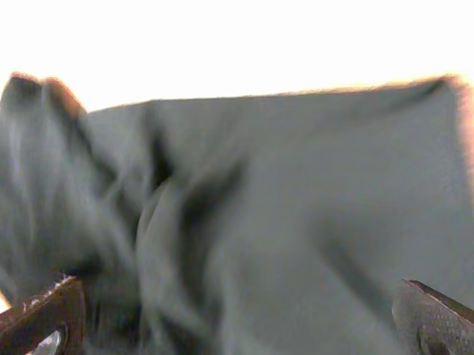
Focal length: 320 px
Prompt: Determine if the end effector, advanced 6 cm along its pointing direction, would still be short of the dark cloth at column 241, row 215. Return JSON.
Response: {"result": true}

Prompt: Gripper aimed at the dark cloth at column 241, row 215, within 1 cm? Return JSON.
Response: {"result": false}

